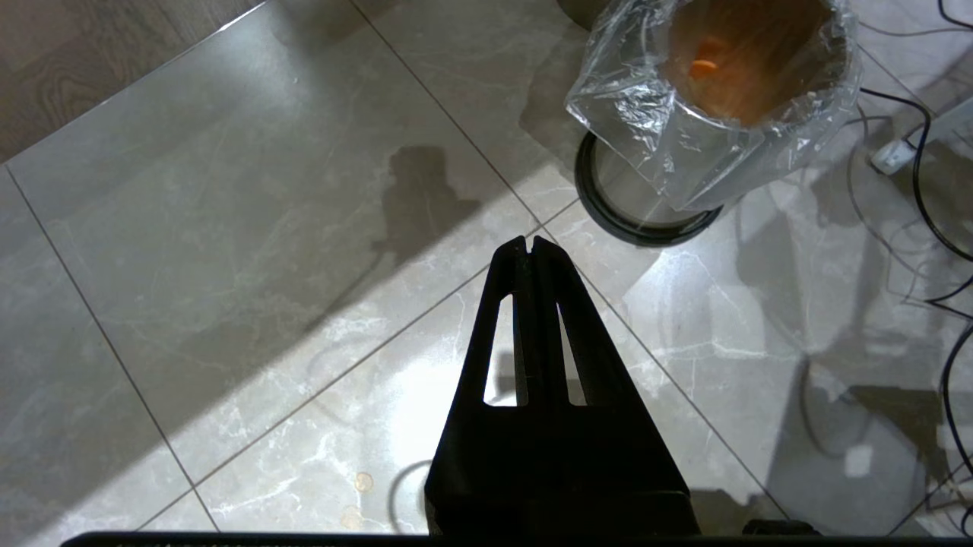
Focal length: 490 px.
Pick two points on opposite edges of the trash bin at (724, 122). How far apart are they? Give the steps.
Real size ≈ 23.4 cm
Edges: (582, 122), (843, 122)
Size in pixels = 843 − 582 = 261 px
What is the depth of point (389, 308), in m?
0.715
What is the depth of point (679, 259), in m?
0.728
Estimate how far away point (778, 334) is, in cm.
69.9
